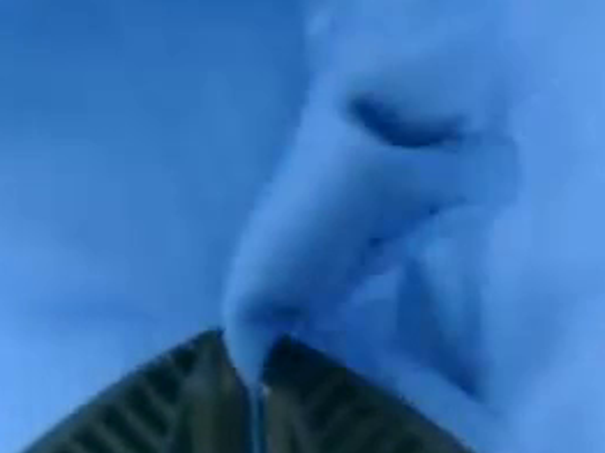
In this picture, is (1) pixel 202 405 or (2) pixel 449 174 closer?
(1) pixel 202 405

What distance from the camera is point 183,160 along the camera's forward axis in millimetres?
153

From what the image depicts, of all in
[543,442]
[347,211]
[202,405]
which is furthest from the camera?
[543,442]

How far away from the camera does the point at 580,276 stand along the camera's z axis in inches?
6.41

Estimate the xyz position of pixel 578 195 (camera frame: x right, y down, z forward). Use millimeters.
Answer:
(42, -5, 159)

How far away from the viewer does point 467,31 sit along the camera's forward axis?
14.6 centimetres

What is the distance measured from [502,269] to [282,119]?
0.131 ft

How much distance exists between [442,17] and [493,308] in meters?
0.044

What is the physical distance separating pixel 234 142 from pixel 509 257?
0.045 meters

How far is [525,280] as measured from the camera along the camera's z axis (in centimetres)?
16.0

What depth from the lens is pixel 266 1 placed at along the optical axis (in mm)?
148

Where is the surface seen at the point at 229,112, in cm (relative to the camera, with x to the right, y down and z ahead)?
(-1.1, -1.7, 15.1)

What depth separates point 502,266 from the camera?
157mm

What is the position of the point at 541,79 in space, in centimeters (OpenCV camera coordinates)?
(3.4, -2.1, 14.9)

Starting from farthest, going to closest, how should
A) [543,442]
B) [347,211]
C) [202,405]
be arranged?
[543,442], [347,211], [202,405]

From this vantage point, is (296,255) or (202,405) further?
(296,255)

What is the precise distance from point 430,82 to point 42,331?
0.225 feet

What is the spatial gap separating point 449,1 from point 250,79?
0.030m

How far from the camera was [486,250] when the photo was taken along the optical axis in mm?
155

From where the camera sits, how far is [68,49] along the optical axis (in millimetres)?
149

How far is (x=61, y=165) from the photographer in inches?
6.01
